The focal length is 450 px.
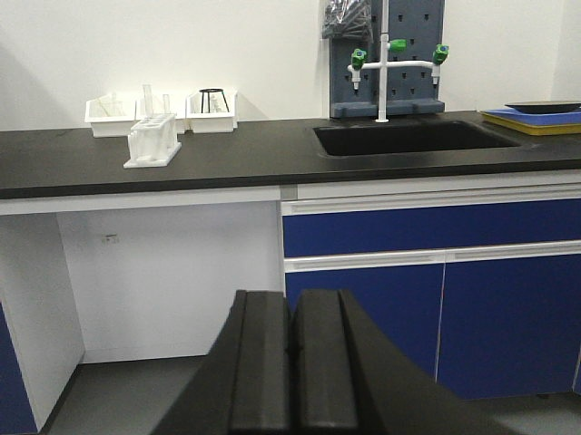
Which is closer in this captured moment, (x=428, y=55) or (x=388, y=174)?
(x=388, y=174)

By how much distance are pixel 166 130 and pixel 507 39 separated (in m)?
1.291

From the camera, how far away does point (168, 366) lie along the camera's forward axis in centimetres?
154.3

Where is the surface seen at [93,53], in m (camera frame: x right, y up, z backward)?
(-0.683, 0.526, -1.580)

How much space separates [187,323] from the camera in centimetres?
152.9

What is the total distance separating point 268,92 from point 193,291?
0.761 meters

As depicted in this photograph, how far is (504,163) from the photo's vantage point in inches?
39.51

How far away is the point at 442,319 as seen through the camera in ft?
3.744

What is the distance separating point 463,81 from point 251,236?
1.001 meters

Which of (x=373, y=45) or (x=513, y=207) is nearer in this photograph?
(x=513, y=207)

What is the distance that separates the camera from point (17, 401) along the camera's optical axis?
116.9cm

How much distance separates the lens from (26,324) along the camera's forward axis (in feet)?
3.882

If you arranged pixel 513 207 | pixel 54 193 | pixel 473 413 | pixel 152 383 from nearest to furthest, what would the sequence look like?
pixel 473 413 < pixel 54 193 < pixel 513 207 < pixel 152 383

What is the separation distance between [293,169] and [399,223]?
0.280m

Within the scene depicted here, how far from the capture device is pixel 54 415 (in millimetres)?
1343

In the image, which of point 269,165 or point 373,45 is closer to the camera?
point 269,165

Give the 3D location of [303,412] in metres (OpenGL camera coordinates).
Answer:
(0.002, -0.035, -0.076)

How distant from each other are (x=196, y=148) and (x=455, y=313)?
81.0cm

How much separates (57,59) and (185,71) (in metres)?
0.436

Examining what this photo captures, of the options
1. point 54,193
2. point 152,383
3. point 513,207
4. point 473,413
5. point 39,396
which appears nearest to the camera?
point 473,413

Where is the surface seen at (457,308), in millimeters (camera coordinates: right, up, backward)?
(416, -263, -1133)

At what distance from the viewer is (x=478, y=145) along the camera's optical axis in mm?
1368

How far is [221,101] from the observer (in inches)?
61.34
